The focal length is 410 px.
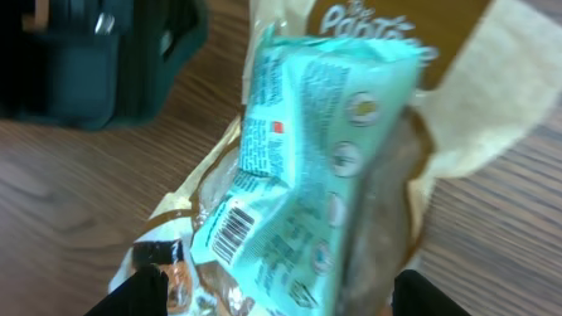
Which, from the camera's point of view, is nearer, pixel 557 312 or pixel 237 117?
pixel 557 312

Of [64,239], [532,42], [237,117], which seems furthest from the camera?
[64,239]

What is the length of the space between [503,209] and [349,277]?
0.08 m

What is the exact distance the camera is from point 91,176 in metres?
0.27

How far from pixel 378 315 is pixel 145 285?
0.458 ft

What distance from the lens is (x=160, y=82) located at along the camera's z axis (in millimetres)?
102

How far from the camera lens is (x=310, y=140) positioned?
0.17 metres

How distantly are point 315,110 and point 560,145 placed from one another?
0.367ft

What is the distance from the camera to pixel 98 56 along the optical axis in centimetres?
8.7

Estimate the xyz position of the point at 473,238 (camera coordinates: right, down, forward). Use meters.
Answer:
(0.091, 0.038, 0.192)

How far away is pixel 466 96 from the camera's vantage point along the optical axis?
0.556ft

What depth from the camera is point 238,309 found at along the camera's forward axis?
0.658ft

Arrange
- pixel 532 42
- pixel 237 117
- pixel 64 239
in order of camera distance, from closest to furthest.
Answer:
pixel 532 42 → pixel 237 117 → pixel 64 239

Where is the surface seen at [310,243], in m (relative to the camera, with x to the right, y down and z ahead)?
(0.013, 0.036, 0.176)

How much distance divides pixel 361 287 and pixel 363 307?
1.1 centimetres

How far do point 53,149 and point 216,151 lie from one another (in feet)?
0.42

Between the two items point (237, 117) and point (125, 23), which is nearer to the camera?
point (125, 23)

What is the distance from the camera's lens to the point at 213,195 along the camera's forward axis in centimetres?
20.7

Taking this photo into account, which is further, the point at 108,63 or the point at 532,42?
the point at 532,42

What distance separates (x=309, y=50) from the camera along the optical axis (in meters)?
0.17

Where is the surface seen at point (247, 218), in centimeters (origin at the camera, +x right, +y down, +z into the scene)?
(-1.5, 2.7, 18.6)

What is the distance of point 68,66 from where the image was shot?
8.9 centimetres

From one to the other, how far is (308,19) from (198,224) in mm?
114
